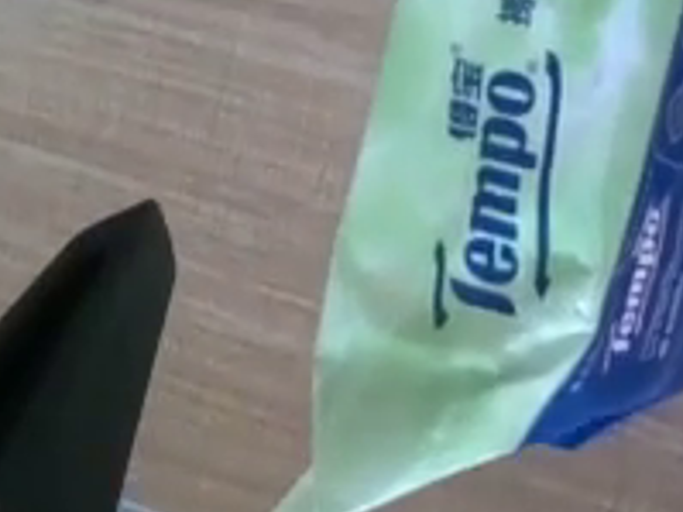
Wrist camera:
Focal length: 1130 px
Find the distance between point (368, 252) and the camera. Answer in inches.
Approximately 6.8 in.
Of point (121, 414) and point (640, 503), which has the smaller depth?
Point (121, 414) sits closer.
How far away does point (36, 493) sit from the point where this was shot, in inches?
Somewhere near 3.6 in.
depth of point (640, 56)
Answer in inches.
The camera is 6.0 in from point (640, 56).
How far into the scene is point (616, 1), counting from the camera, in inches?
The depth is 6.0 in.
